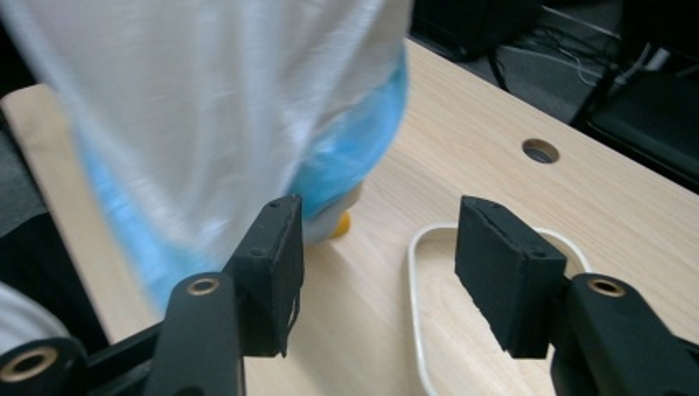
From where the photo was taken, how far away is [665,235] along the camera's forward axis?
40.0cm

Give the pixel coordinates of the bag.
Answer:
(206,124)

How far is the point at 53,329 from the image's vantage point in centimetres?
32.3

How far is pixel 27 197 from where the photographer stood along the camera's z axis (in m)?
1.146

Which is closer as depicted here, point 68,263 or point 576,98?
point 68,263

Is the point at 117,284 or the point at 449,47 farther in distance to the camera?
the point at 449,47

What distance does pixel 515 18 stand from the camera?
1854 millimetres

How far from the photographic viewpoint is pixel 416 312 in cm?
30.4

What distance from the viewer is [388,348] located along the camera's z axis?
305 millimetres

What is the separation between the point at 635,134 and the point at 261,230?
3.493 ft

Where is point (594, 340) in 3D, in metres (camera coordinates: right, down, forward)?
(0.039, 0.022, 0.056)

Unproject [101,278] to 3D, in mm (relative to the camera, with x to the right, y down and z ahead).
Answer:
(-231, 74, 331)

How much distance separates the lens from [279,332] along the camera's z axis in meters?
0.077

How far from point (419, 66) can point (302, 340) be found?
480 millimetres

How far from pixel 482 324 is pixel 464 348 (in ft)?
0.100

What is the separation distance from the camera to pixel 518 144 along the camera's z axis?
1.596ft

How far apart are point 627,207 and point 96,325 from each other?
0.597 metres
